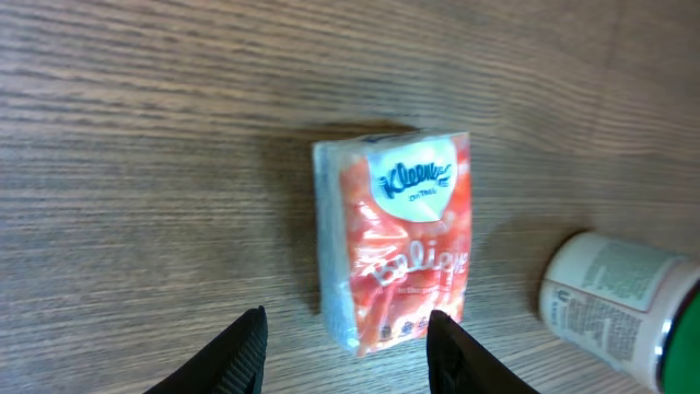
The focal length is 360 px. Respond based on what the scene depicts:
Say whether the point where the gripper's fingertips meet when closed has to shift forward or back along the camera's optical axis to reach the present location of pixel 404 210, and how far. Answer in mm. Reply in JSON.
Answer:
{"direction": "forward", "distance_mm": 19}

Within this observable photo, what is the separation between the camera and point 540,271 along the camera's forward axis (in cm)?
20.2

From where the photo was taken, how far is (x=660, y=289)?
0.156 meters

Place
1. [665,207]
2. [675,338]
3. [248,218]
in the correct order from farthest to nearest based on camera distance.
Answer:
[665,207], [675,338], [248,218]

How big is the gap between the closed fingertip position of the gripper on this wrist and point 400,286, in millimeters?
30

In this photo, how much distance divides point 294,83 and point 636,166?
229mm

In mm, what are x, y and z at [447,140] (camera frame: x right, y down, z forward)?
(34, -19, 120)

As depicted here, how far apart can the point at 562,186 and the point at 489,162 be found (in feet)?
0.199

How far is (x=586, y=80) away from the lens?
0.186m

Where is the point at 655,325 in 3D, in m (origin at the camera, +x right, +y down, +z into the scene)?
(0.134, 0.056, 0.152)

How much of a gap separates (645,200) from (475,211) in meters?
0.158

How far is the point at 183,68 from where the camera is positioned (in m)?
0.104

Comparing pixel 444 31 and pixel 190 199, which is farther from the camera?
pixel 444 31

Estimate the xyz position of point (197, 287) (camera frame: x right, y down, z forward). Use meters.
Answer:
(-0.050, 0.031, 0.119)

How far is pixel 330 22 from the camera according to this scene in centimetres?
12.1

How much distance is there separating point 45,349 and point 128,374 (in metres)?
0.025

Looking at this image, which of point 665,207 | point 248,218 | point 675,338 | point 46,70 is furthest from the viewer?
point 665,207

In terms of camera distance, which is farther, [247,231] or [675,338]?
[675,338]

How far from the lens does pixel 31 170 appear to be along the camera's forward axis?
9.4 centimetres

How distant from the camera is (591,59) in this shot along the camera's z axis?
18.4 cm

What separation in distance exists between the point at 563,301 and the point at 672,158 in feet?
0.486

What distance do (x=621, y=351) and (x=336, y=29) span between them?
19.0 cm

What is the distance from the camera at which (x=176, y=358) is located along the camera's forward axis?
0.121 m

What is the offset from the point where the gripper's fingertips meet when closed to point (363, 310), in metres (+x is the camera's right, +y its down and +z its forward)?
(0.006, 0.002, 0.019)

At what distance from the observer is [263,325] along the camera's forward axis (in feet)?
0.303

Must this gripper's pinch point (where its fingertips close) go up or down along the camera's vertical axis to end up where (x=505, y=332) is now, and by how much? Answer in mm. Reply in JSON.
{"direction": "down", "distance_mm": 42}

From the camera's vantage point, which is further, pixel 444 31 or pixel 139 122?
pixel 444 31
